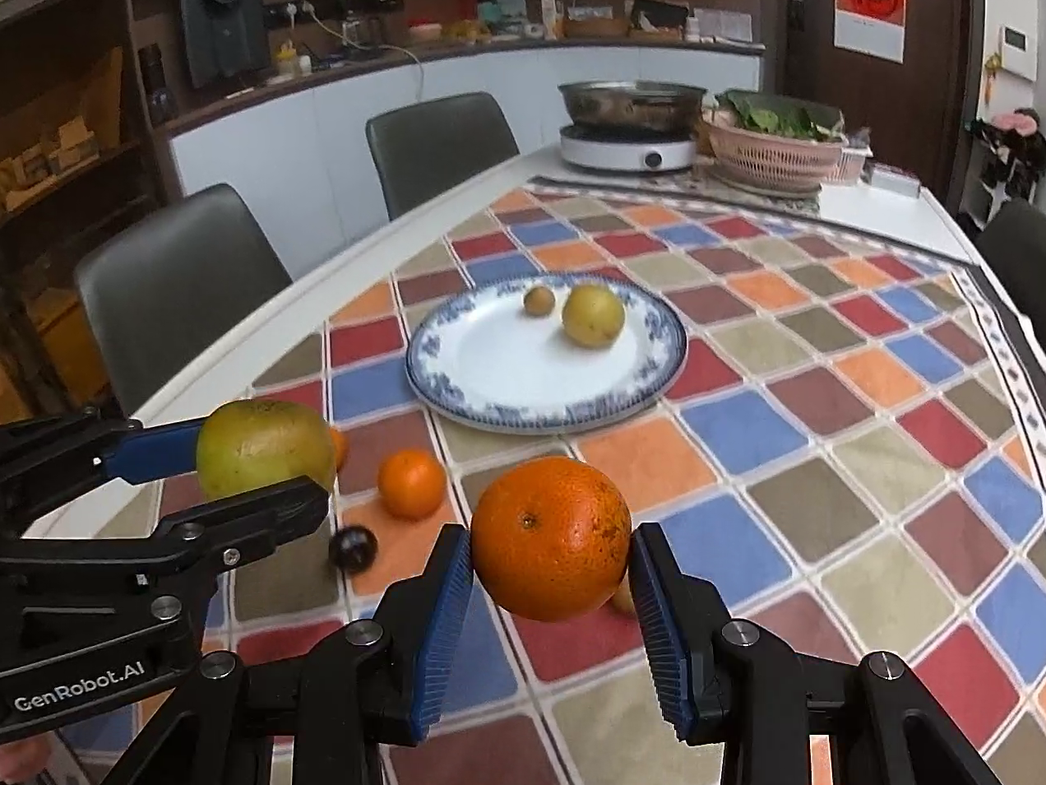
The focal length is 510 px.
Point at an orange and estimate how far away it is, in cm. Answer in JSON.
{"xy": [549, 531], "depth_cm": 10.5}
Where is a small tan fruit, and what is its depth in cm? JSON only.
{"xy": [590, 315], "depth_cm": 37.2}
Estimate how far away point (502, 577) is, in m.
0.105
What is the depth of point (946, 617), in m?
0.197
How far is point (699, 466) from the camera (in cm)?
30.0
